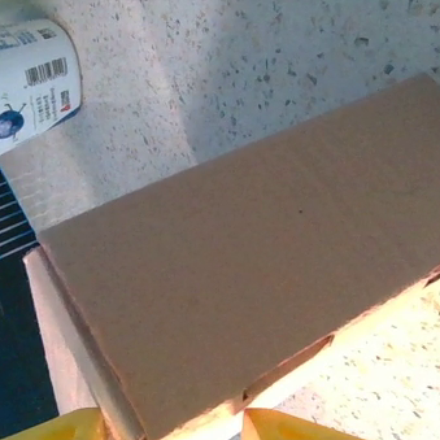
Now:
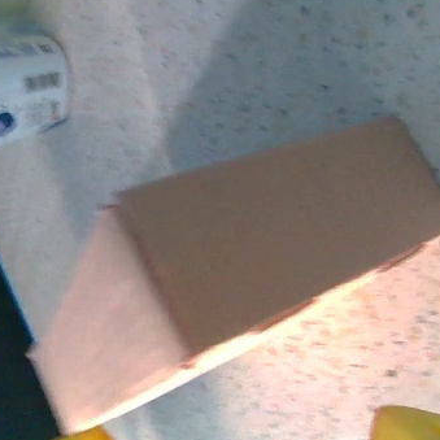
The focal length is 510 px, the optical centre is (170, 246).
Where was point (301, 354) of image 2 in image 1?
[364, 369]
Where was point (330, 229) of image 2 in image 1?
[377, 252]
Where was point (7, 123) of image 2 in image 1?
[13, 122]
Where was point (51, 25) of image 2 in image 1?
[50, 5]
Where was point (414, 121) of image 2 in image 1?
out of view
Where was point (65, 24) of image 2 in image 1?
[64, 2]
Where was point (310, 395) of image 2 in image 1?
[377, 414]
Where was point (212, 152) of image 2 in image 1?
[234, 134]
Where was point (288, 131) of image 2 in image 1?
[321, 103]
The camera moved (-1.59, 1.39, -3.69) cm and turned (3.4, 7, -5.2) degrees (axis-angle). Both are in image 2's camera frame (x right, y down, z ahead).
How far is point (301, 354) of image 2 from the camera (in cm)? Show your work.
Same point in image 1: (364, 369)
Lens distortion: small
With the camera's turn undone = (364, 369) rotated by (-3.4, -7, 5.2) degrees = (285, 410)
Parallax in y = 410 − 354 = 56 px
Pixels from centre = 410 − 246 = 164 px
Depth = (focal length × move down − pixels from centre × move ahead) / parallax = (510 × 1.39 − 164 × (-3.69)) / 56 = (708.9 − (-605.16)) / 56 = 1314.06 / 56 = 23.5 cm
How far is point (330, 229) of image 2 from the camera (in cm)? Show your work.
Same point in image 1: (377, 252)
Lens distortion: small
With the camera's turn undone = (377, 252) rotated by (-3.4, -7, 5.2) degrees = (305, 297)
Parallax in y = 297 − 229 = 68 px
Pixels from centre = 297 − 246 = 51 px
Depth = (focal length × move down − pixels from centre × move ahead) / parallax = (510 × 1.39 − 51 × (-3.69)) / 68 = (708.9 − (-188.19)) / 68 = 897.09 / 68 = 13.2 cm
